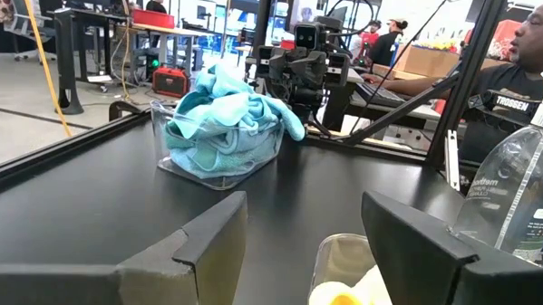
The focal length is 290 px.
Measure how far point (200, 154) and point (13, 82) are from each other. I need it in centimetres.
475cm
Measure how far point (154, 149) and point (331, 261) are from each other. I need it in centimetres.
44cm
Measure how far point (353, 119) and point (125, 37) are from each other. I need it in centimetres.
433cm
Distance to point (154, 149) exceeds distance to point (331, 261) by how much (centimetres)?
34cm
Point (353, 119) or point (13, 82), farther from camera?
Point (13, 82)
